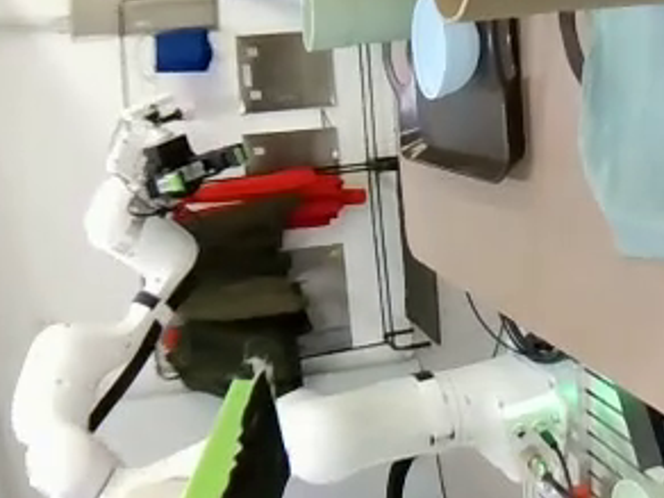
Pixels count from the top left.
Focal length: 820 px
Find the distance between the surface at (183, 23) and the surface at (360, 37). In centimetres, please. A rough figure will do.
334 cm.
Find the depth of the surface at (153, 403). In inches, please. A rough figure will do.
170 in.
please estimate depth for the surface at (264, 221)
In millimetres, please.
4368 mm.
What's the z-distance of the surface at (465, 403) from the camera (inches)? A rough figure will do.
43 in.
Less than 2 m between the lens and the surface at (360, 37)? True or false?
True.
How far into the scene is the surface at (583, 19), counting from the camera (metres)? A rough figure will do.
0.58 m.
